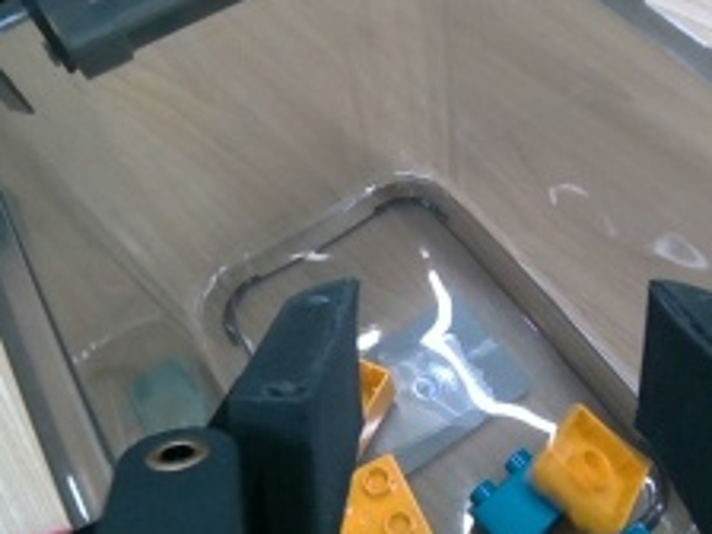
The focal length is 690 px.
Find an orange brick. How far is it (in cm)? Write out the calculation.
Position in the image: (589, 472)
Edge pixels: (552, 442), (630, 508)
Size in the image = √((630 - 552)² + (508 - 442)²) = 102 px
Actual size ≈ 3.1 cm
Depth = focal length · actual size / size in the image = 690 · 3.1 / 102 = 21.0 cm
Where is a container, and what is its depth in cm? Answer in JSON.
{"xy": [252, 116], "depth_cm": 26.2}
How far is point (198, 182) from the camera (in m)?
0.267
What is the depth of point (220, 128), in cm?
25.8
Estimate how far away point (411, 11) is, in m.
0.255
